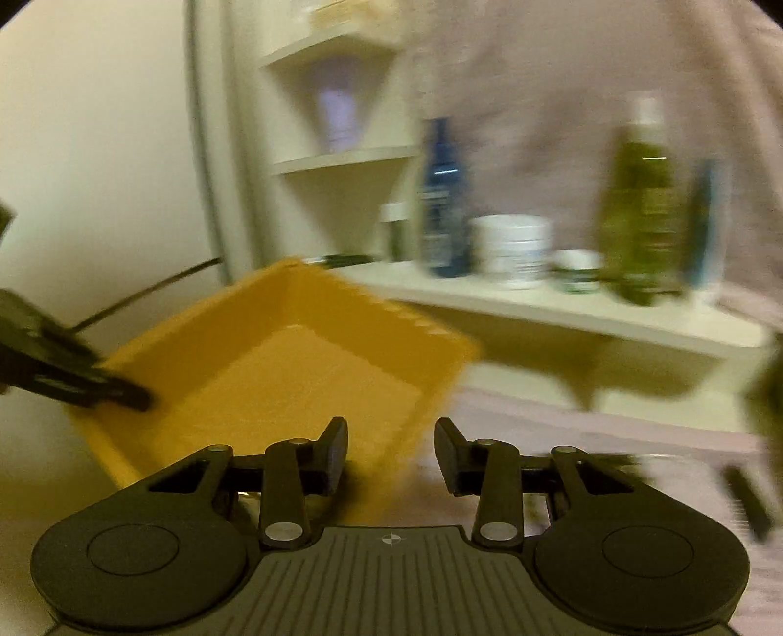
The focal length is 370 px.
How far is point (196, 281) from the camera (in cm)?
53.0
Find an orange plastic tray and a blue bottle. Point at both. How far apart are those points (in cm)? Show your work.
Orange plastic tray: at (292, 347), depth ≈ 36.9 cm
Blue bottle: at (444, 248), depth ≈ 34.2 cm
Gap in the image plane ≈ 18.0 cm
Depth gap = 36.9 - 34.2 = 2.7 cm
Straight-line distance = √(gap in the image plane² + depth gap²) = √(18.0² + 2.7²) = 18.2 cm
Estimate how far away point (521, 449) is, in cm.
28.0
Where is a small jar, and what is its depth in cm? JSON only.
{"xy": [577, 268], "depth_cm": 28.9}
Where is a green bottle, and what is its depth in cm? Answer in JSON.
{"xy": [637, 224], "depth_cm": 24.0}
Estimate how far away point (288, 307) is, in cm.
38.1
